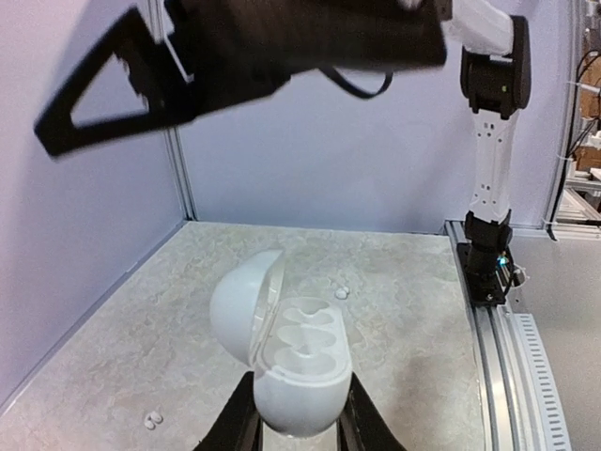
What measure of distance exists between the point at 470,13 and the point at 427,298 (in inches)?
17.92

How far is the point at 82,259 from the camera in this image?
0.567 metres

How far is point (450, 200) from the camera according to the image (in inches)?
28.85

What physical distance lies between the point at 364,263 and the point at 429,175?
0.906ft

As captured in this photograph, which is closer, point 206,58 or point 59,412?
point 206,58

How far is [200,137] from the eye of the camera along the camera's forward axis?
836 mm

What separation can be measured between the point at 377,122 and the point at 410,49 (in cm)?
66.8

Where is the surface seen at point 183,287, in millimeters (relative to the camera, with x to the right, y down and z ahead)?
(-236, 135, 619)

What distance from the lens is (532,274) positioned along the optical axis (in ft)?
1.762

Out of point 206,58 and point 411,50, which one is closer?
point 411,50

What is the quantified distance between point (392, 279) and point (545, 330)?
308 millimetres

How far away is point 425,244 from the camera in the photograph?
2.236 feet

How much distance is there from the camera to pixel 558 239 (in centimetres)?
63.0

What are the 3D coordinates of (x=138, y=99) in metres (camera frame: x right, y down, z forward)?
(-0.405, -0.310, 0.700)

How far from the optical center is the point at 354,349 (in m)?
0.451

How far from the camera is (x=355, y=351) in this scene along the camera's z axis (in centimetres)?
44.9

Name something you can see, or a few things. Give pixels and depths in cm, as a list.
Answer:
- charging case (299, 362): 6.9 cm

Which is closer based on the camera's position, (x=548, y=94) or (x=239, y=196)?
(x=548, y=94)
